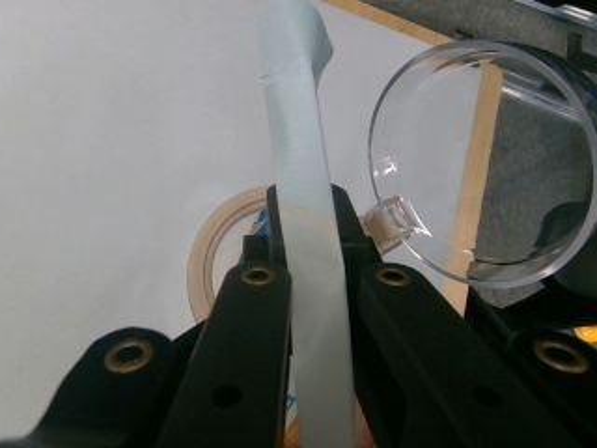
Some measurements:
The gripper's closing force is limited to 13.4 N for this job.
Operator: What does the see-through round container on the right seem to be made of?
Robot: It seems to be made of clear plastic.
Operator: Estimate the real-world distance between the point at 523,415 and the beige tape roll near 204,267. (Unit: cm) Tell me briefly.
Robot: About 12.9 cm apart.
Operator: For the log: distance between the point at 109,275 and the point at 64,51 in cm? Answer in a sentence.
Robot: They're about 17.1 cm apart.
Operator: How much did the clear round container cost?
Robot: Can't tell from the photo.
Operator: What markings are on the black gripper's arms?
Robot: Round brass-coloured rings
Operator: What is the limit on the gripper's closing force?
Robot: 13.4 N
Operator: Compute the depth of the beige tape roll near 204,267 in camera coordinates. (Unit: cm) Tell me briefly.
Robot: 16.1 cm or so.
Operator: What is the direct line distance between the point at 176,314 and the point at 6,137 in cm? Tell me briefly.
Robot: Straight line: 16.4 cm.
